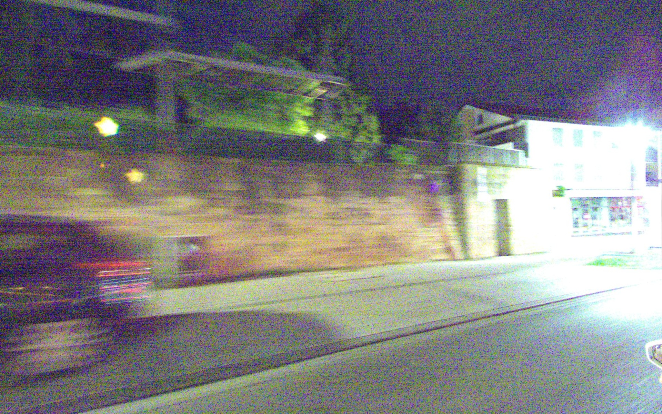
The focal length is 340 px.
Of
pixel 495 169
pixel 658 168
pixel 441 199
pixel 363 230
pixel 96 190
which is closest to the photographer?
pixel 96 190

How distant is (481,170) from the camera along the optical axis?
494 inches

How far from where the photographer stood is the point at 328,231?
9274 mm

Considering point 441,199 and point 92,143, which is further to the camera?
point 441,199

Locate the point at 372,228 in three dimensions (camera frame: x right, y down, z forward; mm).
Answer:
(1155, 542, 10081)

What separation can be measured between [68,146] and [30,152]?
1468 millimetres

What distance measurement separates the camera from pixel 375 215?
10204mm

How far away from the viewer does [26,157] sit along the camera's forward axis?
613cm

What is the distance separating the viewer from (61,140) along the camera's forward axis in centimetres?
745

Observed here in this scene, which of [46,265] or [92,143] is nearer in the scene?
[46,265]

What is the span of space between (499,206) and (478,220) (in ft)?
6.96

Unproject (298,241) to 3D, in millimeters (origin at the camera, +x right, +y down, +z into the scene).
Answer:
(-898, 795, 8766)

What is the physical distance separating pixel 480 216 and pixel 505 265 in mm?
2944

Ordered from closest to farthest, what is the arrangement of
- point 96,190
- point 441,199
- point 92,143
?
point 96,190, point 92,143, point 441,199

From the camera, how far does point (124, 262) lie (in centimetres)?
368

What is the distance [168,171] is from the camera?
288 inches

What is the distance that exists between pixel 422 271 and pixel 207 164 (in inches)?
233

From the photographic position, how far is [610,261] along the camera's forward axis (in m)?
10.9

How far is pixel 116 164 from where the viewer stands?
6837 millimetres

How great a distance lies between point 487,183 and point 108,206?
12.0 metres

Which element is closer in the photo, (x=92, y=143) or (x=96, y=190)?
(x=96, y=190)

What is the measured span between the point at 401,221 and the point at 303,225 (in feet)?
11.5

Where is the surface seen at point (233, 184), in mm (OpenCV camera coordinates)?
(-2358, -572, 8028)
